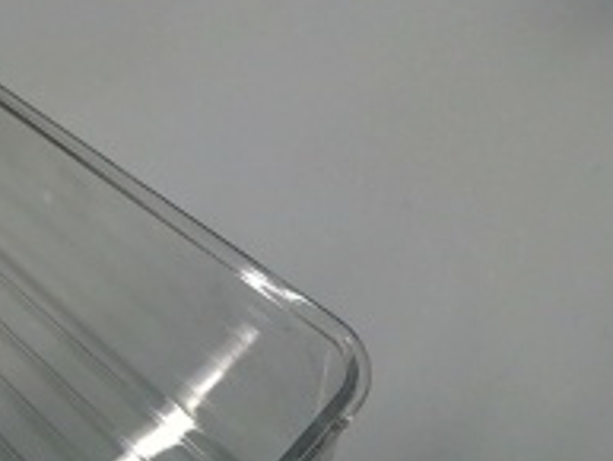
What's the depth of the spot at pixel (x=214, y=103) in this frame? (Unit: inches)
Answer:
10.1
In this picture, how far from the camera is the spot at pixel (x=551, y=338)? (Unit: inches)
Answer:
7.9
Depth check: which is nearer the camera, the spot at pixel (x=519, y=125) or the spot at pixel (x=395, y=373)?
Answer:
spot at pixel (x=395, y=373)
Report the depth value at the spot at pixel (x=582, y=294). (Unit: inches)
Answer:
8.4
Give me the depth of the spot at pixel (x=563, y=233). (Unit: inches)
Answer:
9.0
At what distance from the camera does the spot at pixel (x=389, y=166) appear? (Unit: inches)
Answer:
9.5
